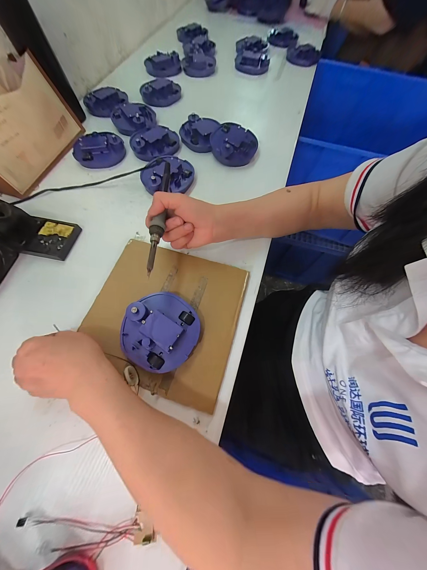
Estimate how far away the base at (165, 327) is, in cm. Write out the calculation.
Opposite edges: (160, 291), (160, 373)
Actual span ~ 11.9 cm
Span in the image = 373 - 291 = 82 px
Focal length ~ 190 px
Depth = focal length * actual span / span in the image = 190 * 11.9 / 82 = 27.6 cm
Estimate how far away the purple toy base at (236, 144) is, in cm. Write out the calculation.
Opposite edges: (210, 144), (258, 144)
Actual span ~ 11.2 cm
Span in the image = 258 - 210 = 48 px
Depth = focal length * actual span / span in the image = 190 * 11.2 / 48 = 44.3 cm
